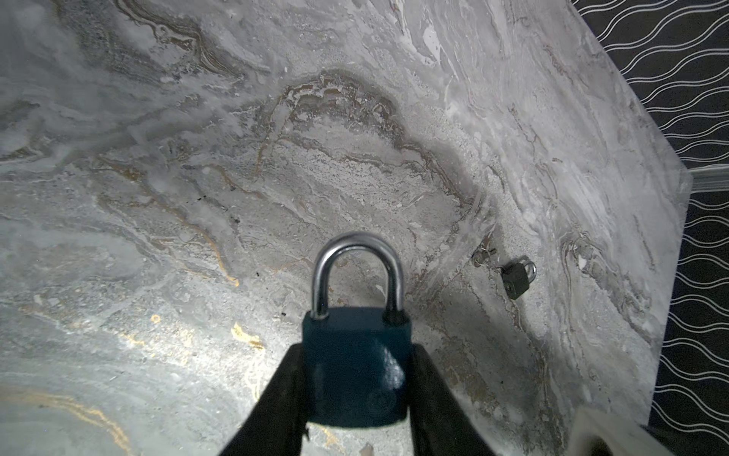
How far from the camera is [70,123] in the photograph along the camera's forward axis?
0.525 feet

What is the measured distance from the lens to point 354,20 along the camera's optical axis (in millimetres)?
236

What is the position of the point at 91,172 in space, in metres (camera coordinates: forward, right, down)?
(0.164, -0.171, -0.024)

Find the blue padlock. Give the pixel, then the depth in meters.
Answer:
(357, 367), 0.082 meters

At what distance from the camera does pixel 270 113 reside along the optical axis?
20.7cm

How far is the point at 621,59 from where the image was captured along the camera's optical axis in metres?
0.439

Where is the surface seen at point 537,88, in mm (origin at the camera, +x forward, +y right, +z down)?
(338, 238, -154)

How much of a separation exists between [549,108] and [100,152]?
0.476m

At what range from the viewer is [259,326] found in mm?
201

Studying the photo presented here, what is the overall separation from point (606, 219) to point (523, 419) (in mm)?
306

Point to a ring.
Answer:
(482, 256)

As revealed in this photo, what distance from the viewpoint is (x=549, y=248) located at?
0.342 metres

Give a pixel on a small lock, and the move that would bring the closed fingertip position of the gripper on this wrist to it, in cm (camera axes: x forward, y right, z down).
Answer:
[516, 279], offset (20.8, 18.9, 2.2)

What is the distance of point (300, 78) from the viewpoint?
0.711 feet

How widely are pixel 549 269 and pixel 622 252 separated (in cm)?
18.8

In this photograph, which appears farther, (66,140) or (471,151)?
(471,151)

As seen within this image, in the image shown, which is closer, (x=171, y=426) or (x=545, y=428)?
(x=171, y=426)

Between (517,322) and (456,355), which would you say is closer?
(456,355)

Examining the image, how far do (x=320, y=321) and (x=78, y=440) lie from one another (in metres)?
0.204

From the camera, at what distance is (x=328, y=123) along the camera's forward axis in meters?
0.226
